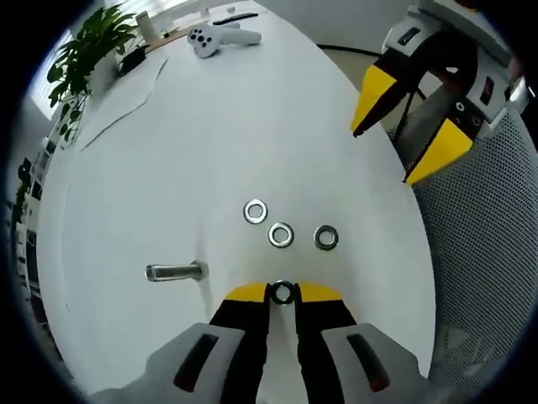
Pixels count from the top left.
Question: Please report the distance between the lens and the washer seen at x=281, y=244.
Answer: 13.2 centimetres

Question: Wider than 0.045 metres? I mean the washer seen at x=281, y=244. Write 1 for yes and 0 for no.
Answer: 0

